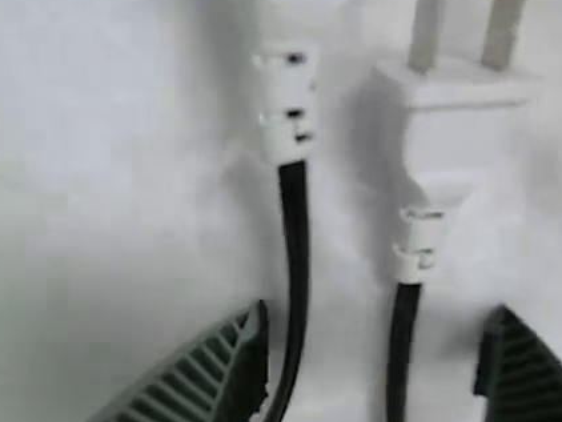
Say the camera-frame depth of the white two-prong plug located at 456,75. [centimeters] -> 9.0 centimeters
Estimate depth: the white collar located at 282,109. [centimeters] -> 9.0 centimeters
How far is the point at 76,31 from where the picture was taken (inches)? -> 3.6 inches
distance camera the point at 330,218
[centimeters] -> 10.6 centimeters
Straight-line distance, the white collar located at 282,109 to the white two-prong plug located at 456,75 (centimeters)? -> 2.6 centimeters
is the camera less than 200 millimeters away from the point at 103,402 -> yes
